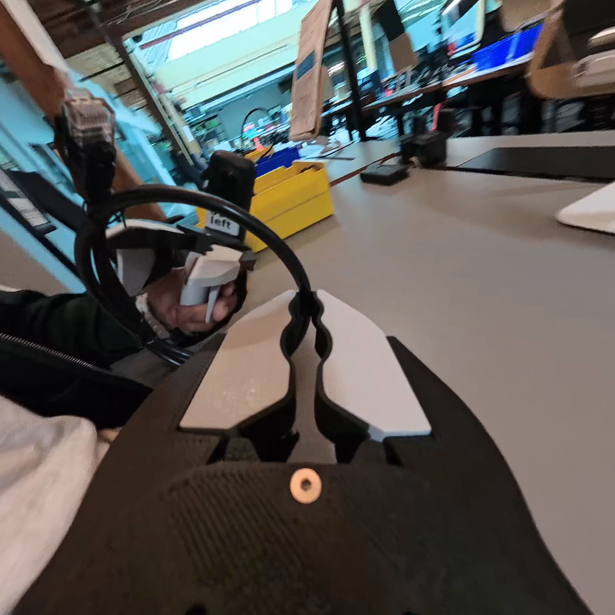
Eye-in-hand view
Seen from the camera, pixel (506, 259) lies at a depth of 27.6 centimetres.
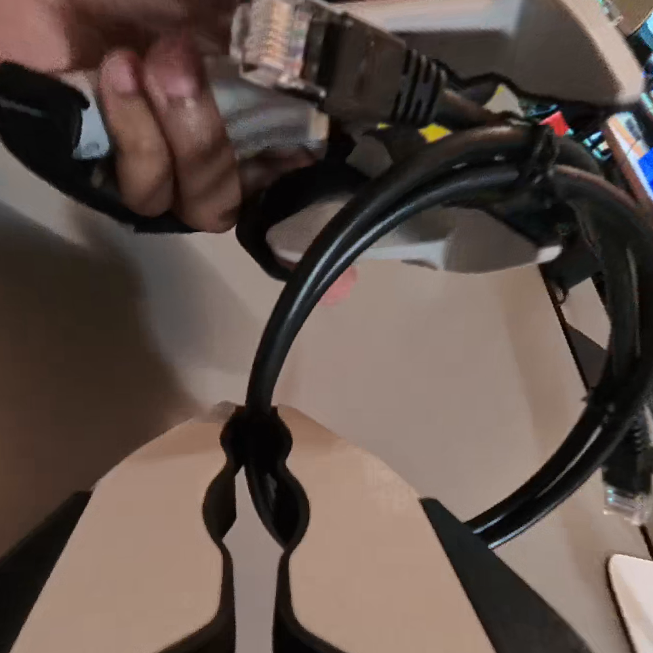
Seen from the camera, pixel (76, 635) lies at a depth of 5.9 centimetres.
